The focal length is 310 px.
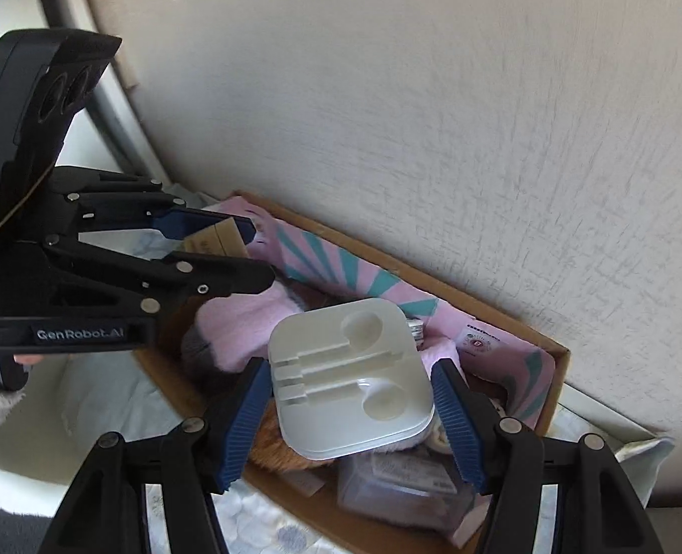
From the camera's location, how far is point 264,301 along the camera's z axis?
224 millimetres

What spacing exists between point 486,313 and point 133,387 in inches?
14.73

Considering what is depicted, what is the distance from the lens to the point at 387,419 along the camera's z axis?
4.16 inches

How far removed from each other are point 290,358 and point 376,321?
0.121ft

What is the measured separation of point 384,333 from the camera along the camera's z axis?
4.68 inches

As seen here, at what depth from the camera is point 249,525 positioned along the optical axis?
198mm

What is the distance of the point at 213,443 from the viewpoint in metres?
0.067

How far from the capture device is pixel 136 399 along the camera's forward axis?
27.9 centimetres

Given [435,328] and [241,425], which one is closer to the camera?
[241,425]

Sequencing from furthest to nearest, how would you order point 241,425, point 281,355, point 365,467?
point 365,467
point 281,355
point 241,425

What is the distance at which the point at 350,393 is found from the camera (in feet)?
0.359

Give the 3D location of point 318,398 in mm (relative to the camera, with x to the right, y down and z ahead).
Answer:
(-8, 46, 110)

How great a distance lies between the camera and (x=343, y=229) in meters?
0.260

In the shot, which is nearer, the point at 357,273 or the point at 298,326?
the point at 298,326

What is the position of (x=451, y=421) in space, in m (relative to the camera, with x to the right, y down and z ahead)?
(0.035, 0.046, 0.087)

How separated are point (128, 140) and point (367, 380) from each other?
39.0cm

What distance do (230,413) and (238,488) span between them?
0.216 meters

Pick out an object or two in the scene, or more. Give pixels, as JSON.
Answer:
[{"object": "box", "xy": [499, 334]}]
